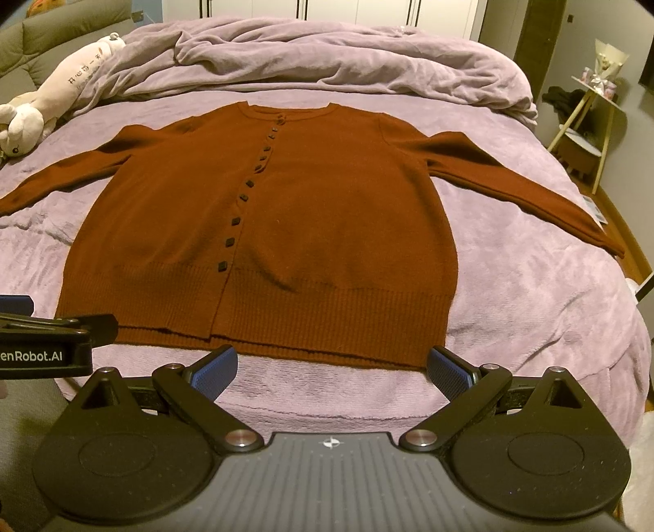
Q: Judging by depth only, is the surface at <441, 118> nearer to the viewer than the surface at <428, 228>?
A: no
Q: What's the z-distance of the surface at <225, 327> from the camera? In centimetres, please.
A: 26.1 centimeters
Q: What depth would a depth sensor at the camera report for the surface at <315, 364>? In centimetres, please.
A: 25.6 centimeters
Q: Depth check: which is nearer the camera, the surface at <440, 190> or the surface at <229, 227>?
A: the surface at <229, 227>
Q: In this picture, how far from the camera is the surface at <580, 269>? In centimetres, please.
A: 32.4 centimeters
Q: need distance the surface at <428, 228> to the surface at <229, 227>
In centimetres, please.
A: 22.3 centimeters
